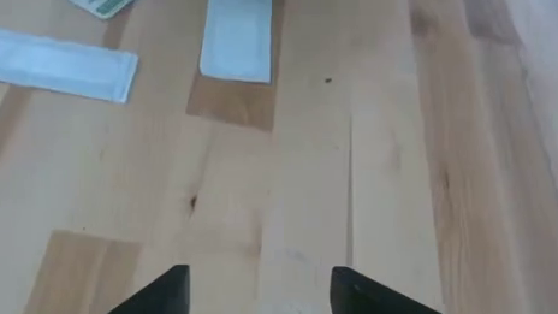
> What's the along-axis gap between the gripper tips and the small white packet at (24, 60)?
12.0 centimeters
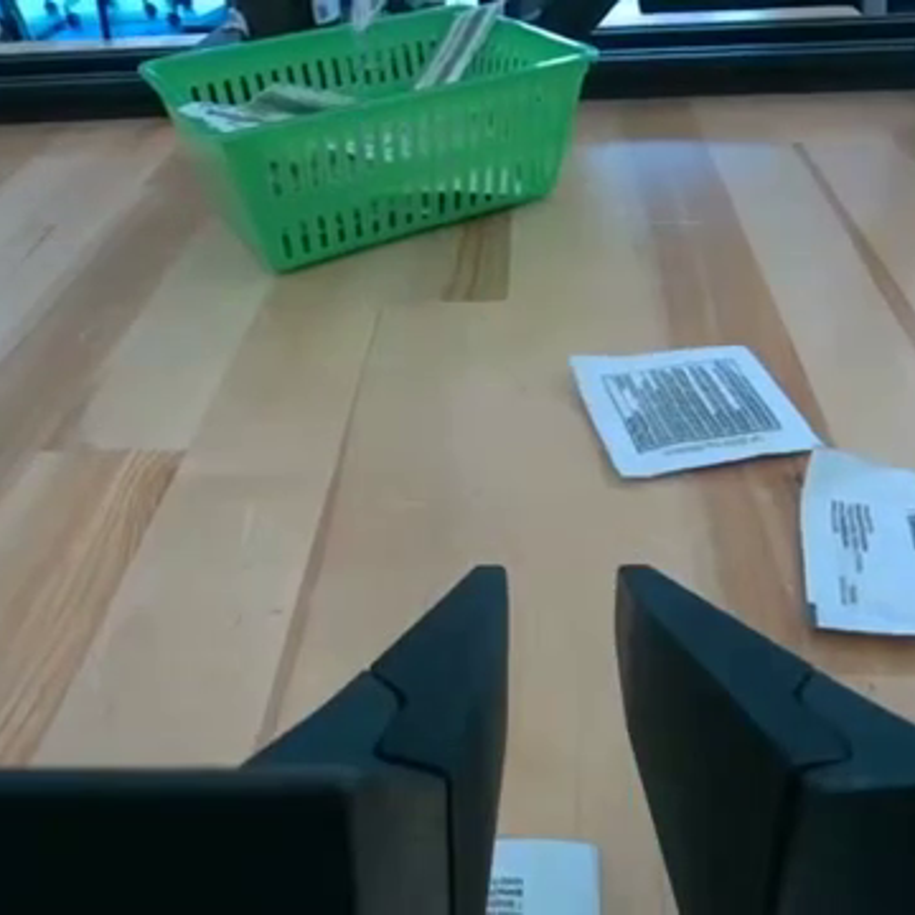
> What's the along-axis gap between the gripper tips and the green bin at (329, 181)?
21.4 centimeters
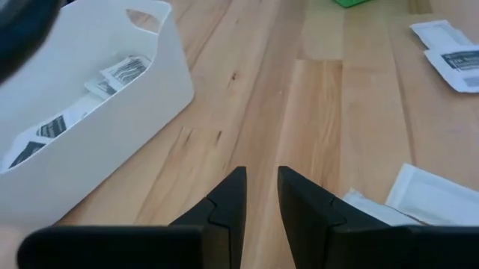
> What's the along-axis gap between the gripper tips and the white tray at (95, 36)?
19.0 centimeters
